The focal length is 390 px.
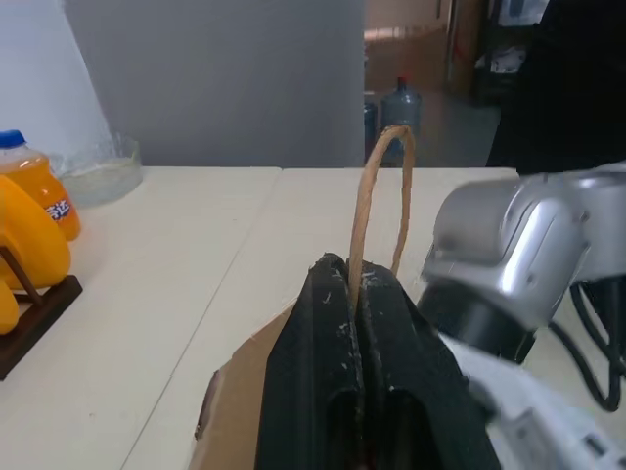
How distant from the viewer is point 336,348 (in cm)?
6.2

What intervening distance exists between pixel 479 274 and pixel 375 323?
0.12 m

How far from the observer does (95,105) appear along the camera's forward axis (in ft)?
2.34

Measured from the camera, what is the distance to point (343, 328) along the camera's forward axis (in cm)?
6.5

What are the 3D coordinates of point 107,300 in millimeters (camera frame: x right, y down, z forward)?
(-224, 67, 418)

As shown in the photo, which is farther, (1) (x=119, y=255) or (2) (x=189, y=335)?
(1) (x=119, y=255)

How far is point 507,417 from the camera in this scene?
118mm

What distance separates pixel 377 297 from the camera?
0.07 metres

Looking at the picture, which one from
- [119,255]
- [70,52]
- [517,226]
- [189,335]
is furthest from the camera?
[70,52]

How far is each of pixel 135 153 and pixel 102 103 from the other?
169 millimetres

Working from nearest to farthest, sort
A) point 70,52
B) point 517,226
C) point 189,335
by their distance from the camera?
point 517,226 → point 189,335 → point 70,52

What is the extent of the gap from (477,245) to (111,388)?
12.50 inches

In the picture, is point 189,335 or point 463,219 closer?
point 463,219

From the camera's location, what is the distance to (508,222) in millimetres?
158

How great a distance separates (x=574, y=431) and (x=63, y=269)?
17.07 inches

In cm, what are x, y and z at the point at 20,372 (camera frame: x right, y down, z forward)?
(-26.6, 12.2, 34.7)

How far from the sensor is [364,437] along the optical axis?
62mm

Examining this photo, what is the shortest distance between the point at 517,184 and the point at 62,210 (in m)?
0.53

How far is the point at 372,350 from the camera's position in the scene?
0.06 metres

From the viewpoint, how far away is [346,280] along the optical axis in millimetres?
79

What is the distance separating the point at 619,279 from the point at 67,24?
820 mm

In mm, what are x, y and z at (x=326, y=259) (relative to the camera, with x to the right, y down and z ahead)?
(3, 5, 87)

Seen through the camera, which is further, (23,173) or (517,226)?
(23,173)
